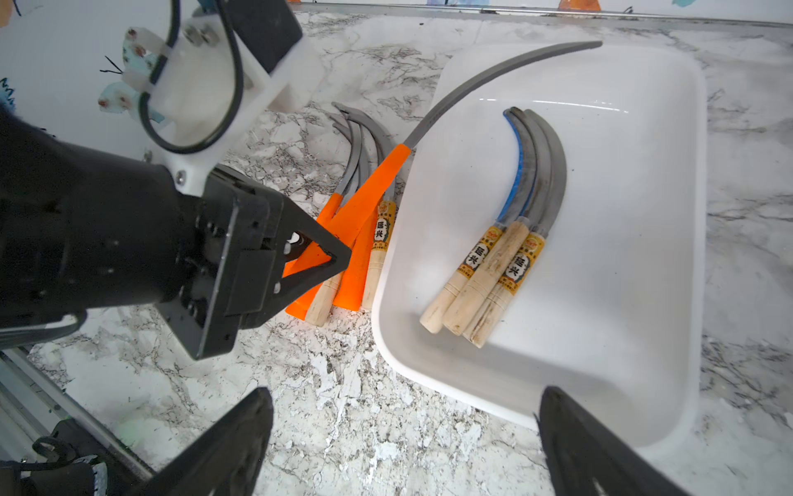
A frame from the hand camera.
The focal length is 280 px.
<question>Which direction along each gripper axis, and how far, to get the fingertips on the orange-handled sickle at (x=345, y=224)?</question>
<answer>Left 1.5 inches, up 0.5 inches, forward 4.6 inches.</answer>
<question>Project the fingertip-to-pale wood handle at (x=461, y=312) vector onto the approach axis: how long is it?</question>
<answer>6.1 inches.</answer>
<question>How far off are the gripper fingertips from the white tray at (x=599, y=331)?</question>
<answer>10.5 inches.</answer>
<question>Where does the pale wood handle at (x=461, y=312) sit laterally compared with the fingertips?</question>
<answer>Right 2.4 inches.</answer>
